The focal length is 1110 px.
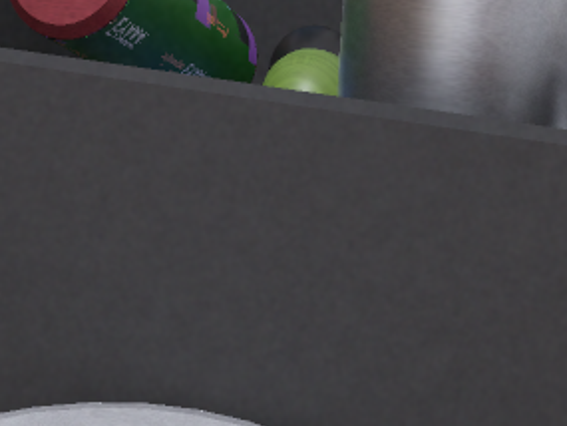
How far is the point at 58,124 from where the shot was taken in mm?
332

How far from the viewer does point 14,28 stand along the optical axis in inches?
20.73

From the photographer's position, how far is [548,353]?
0.309 m

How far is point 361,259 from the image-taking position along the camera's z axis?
317 mm
